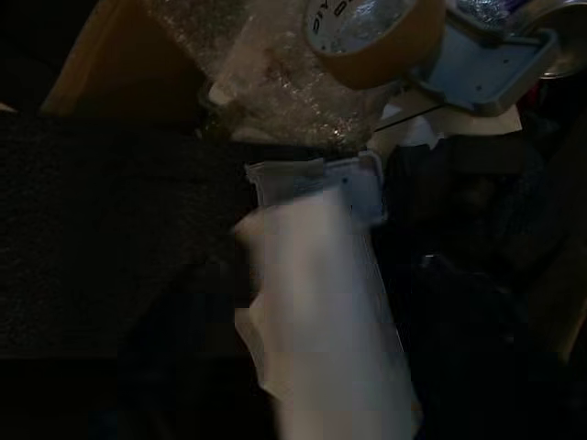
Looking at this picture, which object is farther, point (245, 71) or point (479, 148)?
point (245, 71)

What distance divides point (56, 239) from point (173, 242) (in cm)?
6.3

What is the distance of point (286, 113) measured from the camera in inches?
9.38

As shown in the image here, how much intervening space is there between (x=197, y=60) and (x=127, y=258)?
14.3cm

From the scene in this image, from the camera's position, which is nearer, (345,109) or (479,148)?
(479,148)

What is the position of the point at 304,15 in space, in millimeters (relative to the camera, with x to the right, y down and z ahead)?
(4, -124, 225)

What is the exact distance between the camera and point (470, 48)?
0.211 metres

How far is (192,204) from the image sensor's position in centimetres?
20.4

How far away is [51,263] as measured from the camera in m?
0.196

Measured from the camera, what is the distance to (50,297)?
0.194 m

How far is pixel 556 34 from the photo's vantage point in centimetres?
20.4

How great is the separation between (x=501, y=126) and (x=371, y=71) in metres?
0.076

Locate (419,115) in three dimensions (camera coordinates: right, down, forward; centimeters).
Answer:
(7.0, -6.0, 21.3)

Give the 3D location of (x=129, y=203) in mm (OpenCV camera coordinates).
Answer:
(-91, -9, 203)

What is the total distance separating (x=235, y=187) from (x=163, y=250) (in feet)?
0.168

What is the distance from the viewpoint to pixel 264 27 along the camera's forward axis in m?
0.240

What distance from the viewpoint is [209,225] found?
0.661 ft

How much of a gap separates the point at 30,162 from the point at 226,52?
0.135 meters

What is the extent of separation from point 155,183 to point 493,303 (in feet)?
0.581

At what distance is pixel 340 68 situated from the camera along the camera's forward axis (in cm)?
21.3

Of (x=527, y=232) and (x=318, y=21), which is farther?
(x=318, y=21)
